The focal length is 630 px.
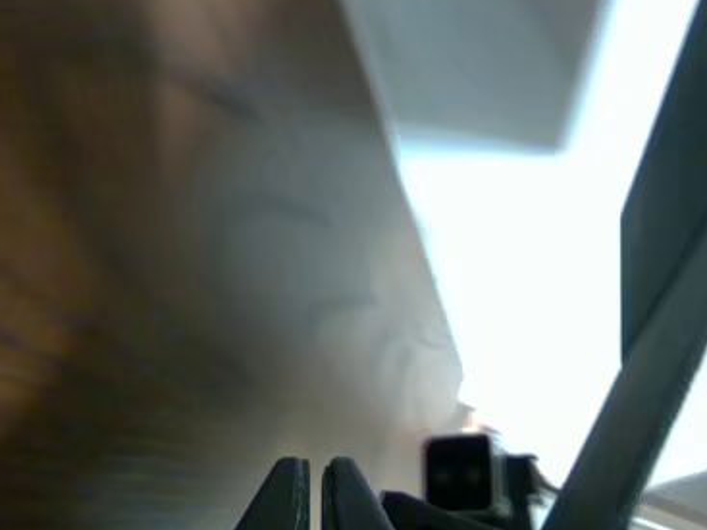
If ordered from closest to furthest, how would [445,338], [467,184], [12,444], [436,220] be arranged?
[12,444], [467,184], [436,220], [445,338]

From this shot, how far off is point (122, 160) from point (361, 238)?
215 mm

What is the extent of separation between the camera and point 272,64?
21.9 cm

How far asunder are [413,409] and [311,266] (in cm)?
40.8

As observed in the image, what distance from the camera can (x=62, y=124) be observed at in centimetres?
13.7

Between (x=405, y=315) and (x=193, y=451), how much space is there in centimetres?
29.7

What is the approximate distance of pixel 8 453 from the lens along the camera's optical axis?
0.148 metres

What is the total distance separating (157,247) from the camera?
183 millimetres

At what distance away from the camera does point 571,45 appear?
25.6 cm

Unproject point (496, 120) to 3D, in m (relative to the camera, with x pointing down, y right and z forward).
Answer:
(-0.072, 0.070, 0.316)

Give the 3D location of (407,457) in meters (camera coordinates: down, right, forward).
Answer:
(0.220, 0.060, 0.717)

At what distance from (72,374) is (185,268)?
2.05 inches

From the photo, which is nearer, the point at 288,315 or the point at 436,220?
the point at 288,315

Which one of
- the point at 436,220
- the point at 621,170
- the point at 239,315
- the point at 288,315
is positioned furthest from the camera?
the point at 436,220

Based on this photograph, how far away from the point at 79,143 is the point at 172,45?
0.135 ft

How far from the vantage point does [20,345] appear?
0.142 meters

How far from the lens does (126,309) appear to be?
0.176 metres

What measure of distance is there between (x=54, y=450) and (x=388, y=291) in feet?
1.012

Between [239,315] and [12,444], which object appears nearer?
[12,444]

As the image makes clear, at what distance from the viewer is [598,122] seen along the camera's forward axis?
29.8cm

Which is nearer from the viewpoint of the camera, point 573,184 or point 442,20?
point 442,20

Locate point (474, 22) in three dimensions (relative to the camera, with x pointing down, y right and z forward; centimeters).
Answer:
(-9.7, 4.8, 25.3)

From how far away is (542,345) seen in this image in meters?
0.642
